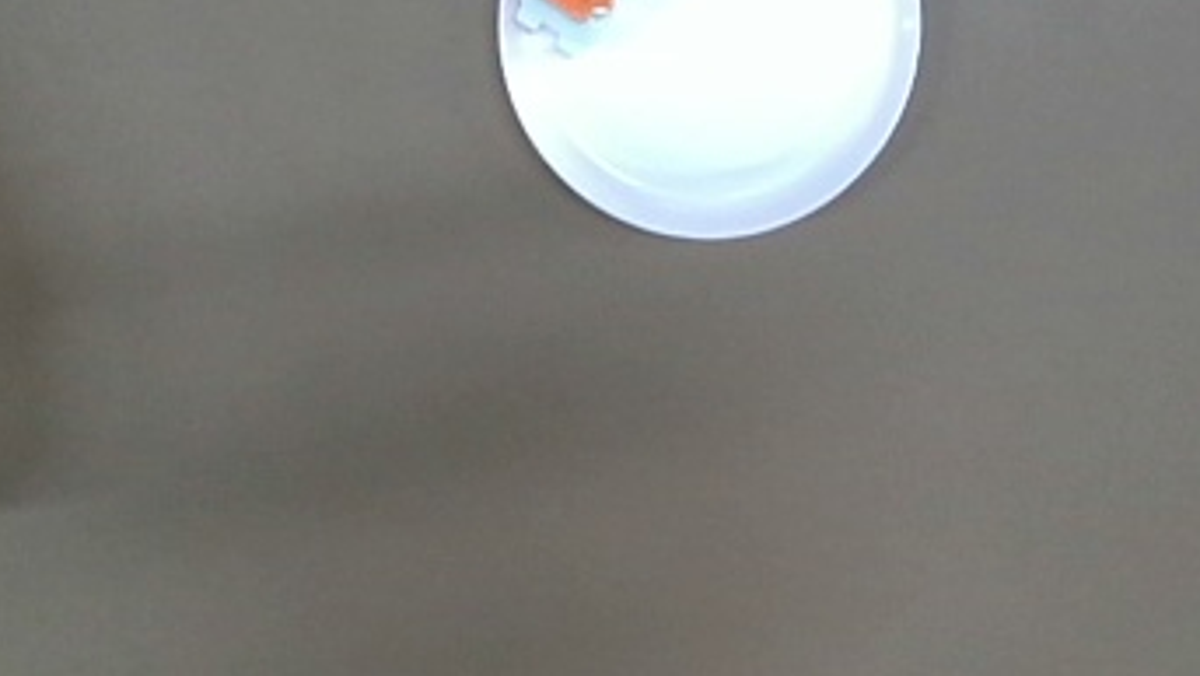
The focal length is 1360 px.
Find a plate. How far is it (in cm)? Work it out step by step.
Pixel: (739, 85)
Edges: (498, 24), (918, 24)
Apparent size = 918 - 498 = 420 px
Real size ≈ 18.4 cm
Depth = focal length × real size / apparent size = 1360 × 18.4 / 420 = 59.6 cm
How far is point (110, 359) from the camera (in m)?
0.642
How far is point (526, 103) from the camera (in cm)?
60.2
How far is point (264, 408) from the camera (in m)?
0.644
